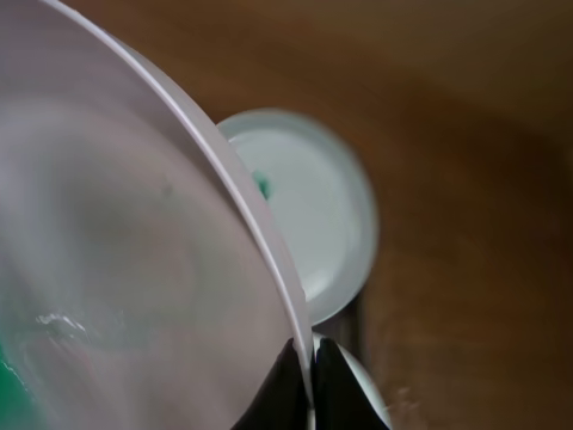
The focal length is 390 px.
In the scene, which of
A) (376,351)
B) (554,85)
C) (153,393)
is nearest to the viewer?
(153,393)

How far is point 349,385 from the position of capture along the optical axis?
0.222 feet

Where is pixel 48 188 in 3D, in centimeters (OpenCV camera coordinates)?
(-8.0, -0.9, 13.5)

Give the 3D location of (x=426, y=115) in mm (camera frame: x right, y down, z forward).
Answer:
(208, -147, 559)

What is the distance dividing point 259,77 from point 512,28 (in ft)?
1.096

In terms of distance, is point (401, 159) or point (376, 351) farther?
point (401, 159)

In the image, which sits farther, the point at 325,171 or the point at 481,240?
the point at 481,240

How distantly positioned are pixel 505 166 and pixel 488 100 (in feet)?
0.362

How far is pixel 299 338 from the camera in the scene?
0.259ft

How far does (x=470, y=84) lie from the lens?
1.869 feet

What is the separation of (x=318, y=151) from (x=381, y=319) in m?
0.180

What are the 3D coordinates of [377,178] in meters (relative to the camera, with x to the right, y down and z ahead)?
(0.110, -0.044, 0.458)

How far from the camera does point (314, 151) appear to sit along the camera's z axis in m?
0.382

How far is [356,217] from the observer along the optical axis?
1.249 ft

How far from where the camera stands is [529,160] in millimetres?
660

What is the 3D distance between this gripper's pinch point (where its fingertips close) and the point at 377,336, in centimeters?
30.3

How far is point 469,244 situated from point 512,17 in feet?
0.952

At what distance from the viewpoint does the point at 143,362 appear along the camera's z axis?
135mm

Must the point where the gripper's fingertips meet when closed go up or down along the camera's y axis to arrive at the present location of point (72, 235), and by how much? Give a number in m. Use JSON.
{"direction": "up", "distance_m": 0.027}

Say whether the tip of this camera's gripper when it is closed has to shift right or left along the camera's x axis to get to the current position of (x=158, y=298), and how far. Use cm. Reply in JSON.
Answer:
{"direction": "left", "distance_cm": 4.7}

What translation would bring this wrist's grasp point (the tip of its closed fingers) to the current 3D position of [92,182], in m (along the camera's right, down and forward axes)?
(-0.068, -0.045, 0.033)

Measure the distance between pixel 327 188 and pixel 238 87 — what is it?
14.3 cm

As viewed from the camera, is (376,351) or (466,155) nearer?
(376,351)

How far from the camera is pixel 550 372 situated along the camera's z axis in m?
0.475

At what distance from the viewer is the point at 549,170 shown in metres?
0.684

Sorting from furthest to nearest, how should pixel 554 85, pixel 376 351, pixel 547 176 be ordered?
pixel 547 176 → pixel 554 85 → pixel 376 351

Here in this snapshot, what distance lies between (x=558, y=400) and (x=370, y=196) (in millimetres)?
352
